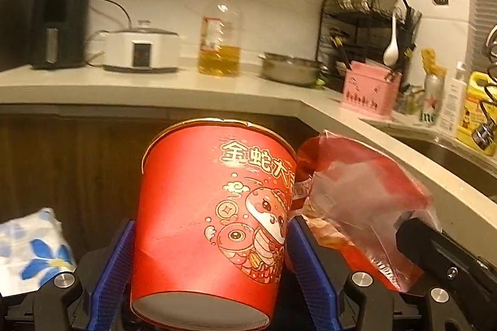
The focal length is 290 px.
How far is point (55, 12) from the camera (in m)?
0.813
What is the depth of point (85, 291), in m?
0.070
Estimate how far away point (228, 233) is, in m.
0.092
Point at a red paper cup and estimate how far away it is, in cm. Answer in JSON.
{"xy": [215, 197], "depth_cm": 10.2}
